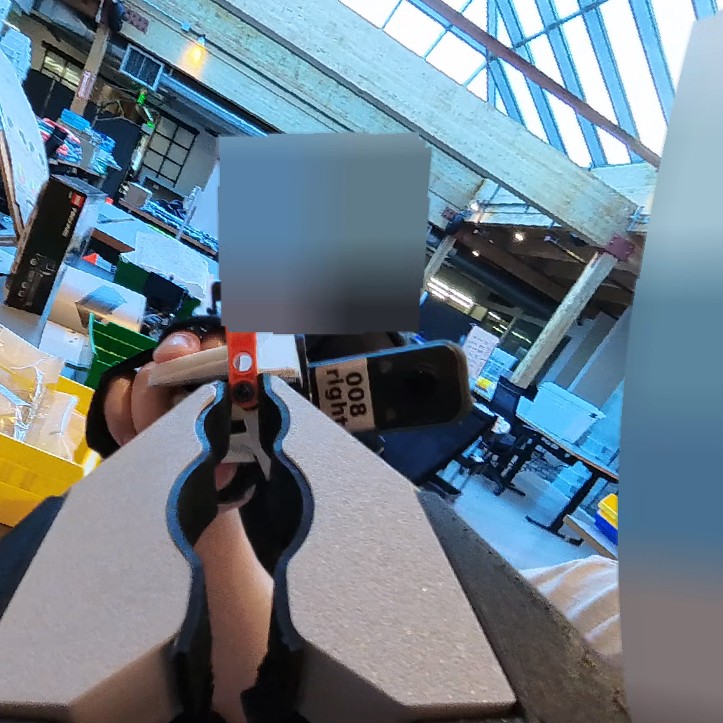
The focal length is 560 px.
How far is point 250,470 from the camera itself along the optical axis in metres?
0.232

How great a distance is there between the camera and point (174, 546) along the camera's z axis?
0.255 feet

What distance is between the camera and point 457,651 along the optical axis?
6.9cm

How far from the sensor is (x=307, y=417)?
0.115m

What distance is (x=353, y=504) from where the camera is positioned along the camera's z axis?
92mm

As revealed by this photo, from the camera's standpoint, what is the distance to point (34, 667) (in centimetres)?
5.7

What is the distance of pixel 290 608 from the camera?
71 millimetres
